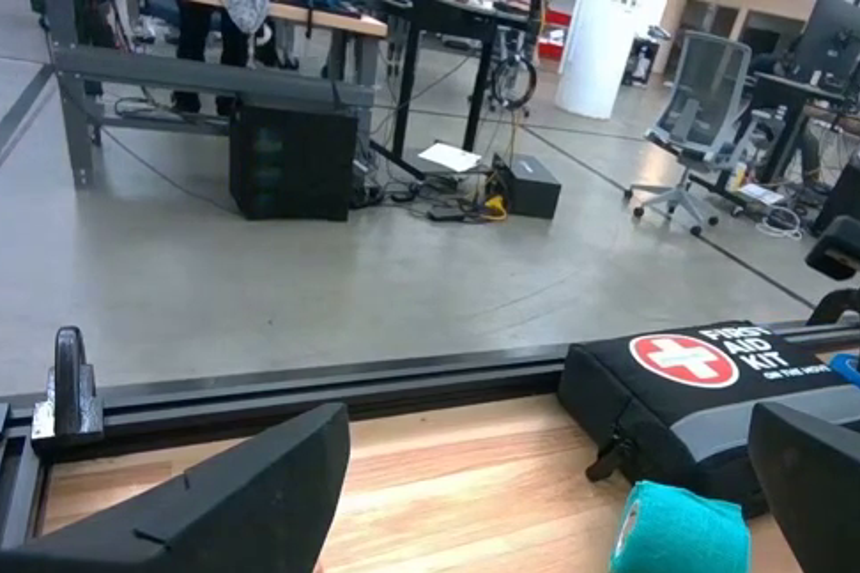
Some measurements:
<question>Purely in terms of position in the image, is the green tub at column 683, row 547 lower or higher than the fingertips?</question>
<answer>lower</answer>
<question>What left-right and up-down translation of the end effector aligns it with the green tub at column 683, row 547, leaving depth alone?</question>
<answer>right by 69 millimeters, down by 123 millimeters</answer>
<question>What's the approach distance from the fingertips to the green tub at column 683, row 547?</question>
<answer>about 106 millimeters</answer>
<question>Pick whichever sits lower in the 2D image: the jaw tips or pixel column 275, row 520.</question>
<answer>pixel column 275, row 520</answer>
